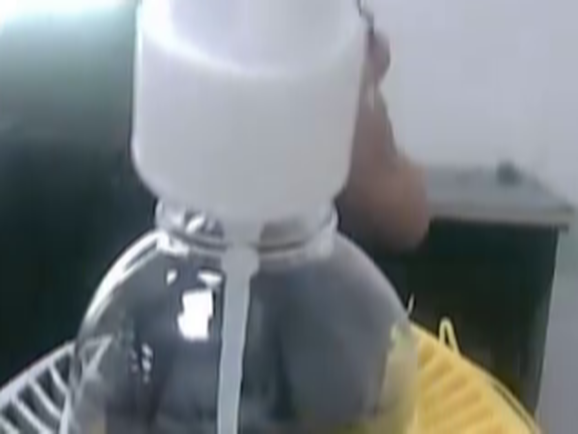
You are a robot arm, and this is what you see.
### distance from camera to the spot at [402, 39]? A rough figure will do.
6ft.

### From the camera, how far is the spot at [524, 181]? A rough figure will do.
6ft.

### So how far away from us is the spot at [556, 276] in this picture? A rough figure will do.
6ft.

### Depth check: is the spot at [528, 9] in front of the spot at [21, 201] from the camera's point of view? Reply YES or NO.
NO.

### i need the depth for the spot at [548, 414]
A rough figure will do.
6ft.

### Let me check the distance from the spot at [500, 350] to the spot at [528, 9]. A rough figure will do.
2ft.

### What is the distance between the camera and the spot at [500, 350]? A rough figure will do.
6ft.

